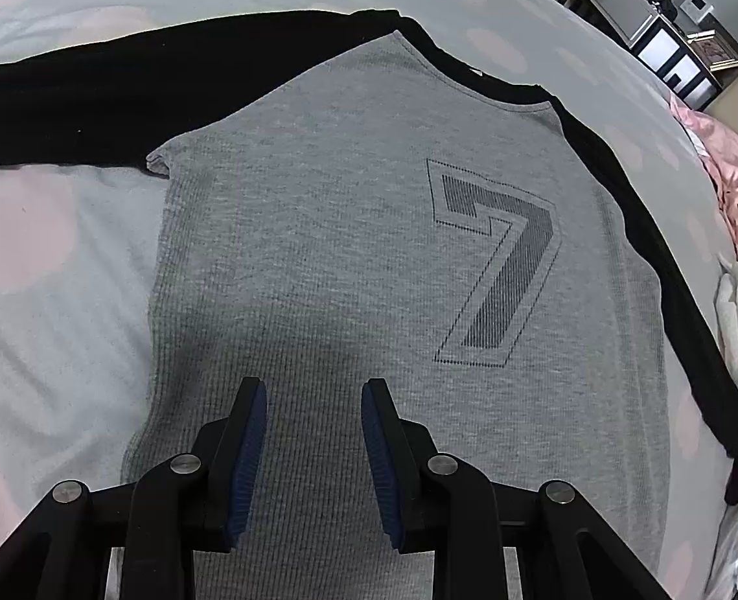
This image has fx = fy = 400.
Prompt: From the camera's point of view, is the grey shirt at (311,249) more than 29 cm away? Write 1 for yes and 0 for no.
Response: 0

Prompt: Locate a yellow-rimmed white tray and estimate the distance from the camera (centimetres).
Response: yellow-rimmed white tray not visible

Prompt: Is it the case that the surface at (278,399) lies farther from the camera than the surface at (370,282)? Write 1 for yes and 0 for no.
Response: 0

